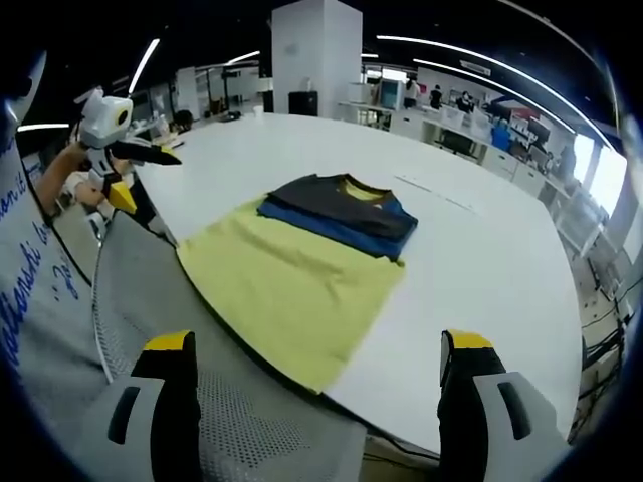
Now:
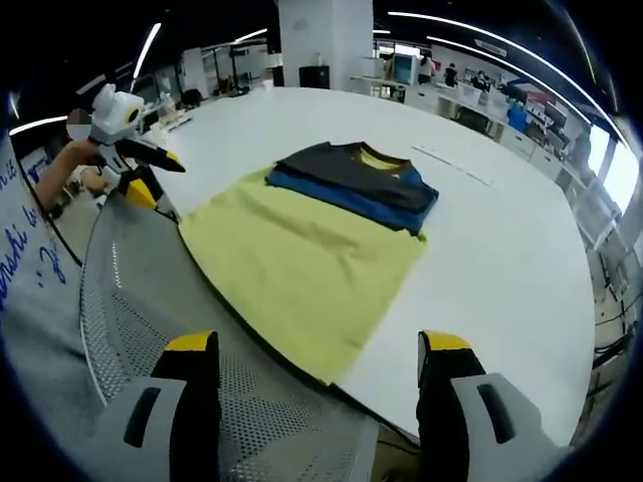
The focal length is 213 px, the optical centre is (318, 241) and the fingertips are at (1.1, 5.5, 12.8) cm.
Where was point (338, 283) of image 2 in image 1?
[324, 306]
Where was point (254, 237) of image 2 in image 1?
[248, 265]
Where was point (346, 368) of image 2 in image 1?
[334, 379]
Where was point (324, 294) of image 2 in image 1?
[312, 315]
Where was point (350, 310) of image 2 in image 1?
[335, 329]
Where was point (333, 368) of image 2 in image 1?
[321, 378]
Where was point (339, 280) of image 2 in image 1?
[325, 303]
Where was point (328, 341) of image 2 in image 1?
[316, 356]
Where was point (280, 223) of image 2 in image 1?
[271, 252]
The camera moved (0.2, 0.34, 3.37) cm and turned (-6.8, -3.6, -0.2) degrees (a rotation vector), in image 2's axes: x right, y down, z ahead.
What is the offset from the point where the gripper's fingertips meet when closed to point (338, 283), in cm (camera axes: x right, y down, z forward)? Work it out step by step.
Match in image 1: (324, 306)
Lens distortion: small
Without the rotation = (324, 306) rotated by (6.8, 3.6, 0.2) degrees = (337, 279)
Disparity in y = 279 - 283 = -4 px, too small to triangulate
Estimated depth ~ 25.7 cm
Right of the camera ~ 2.5 cm
Down from the camera ~ 5.2 cm
From the fingertips = (right, down, depth) - fingertips = (2.5, 5.2, 25.7) - (1.1, 5.5, 12.8) = (1.4, -0.3, 12.9) cm
Is that point where the fingertips would close? no
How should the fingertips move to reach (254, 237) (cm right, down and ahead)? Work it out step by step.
Match in image 1: (248, 265)
Lens distortion: small
Without the rotation = (248, 265) rotated by (6.8, 3.6, 0.2) degrees = (263, 239)
Disparity in x = 263 - 254 = 9 px, too small to triangulate
Estimated depth ~ 31.2 cm
Right of the camera ~ -9.6 cm
Down from the camera ~ -0.6 cm
From the fingertips = (right, down, depth) - fingertips = (-9.6, -0.6, 31.2) - (1.1, 5.5, 12.8) = (-10.7, -6.1, 18.4) cm
Is that point where the fingertips would close? no
